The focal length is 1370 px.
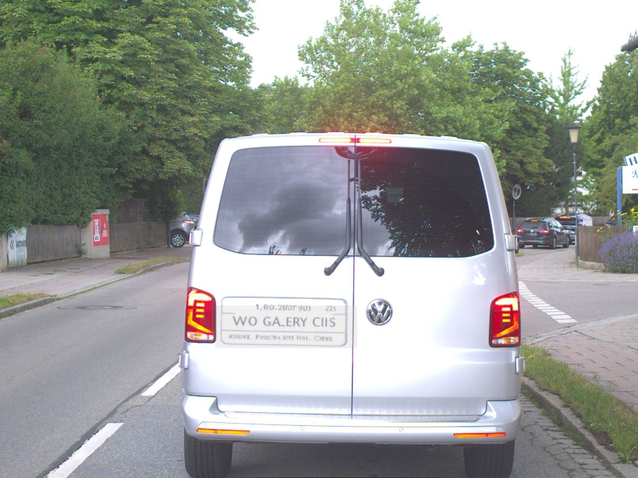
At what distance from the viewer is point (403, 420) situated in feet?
22.8

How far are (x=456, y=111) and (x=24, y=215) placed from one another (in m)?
46.4

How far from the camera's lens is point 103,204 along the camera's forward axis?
42992 mm

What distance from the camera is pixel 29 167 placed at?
112 ft

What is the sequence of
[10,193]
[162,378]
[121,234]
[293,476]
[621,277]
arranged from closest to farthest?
[293,476]
[162,378]
[621,277]
[10,193]
[121,234]

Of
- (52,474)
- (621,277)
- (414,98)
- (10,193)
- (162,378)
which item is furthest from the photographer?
(414,98)

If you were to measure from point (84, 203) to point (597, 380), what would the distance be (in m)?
30.7

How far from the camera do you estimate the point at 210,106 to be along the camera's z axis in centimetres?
4613

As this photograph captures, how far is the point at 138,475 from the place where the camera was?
8035 millimetres

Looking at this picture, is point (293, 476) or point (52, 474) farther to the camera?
point (52, 474)

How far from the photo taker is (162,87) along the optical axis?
4485 cm

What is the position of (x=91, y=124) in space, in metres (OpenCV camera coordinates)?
(-6.29, -3.16, 37.88)

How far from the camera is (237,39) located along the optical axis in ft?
166

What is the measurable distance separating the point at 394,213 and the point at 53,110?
29.3m

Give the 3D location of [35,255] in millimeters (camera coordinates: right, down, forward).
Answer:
(-7342, 416, 35489)

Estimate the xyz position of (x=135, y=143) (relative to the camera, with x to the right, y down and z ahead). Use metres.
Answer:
(-5.99, -3.10, 44.63)

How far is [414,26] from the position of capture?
78.1 m

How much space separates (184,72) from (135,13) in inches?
101

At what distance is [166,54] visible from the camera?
147ft

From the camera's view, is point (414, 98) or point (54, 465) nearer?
point (54, 465)

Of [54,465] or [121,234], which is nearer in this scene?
[54,465]

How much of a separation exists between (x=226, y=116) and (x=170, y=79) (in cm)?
251

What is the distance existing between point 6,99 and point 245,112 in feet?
53.7
